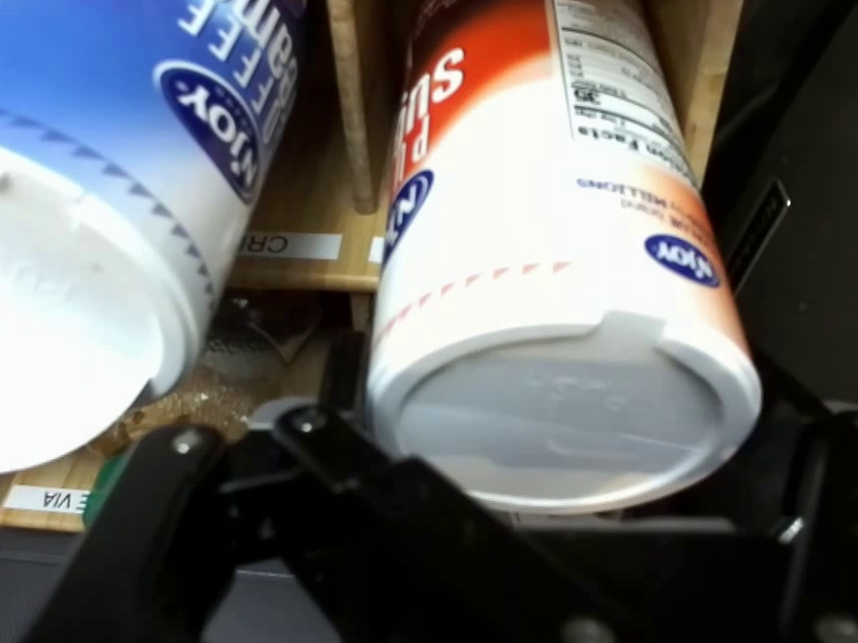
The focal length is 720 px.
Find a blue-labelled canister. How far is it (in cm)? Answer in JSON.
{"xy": [66, 204], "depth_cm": 11.7}
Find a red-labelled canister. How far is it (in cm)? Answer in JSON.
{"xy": [560, 221], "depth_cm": 12.6}
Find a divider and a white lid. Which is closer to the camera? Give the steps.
Divider: pixel (354, 86), depth: about 21.2 cm
White lid: pixel (560, 407), depth: about 13.1 cm
Depths: 13.1 < 21.2
Closer: white lid
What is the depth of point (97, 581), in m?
0.08
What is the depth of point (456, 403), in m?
0.13
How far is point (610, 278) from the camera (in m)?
0.12
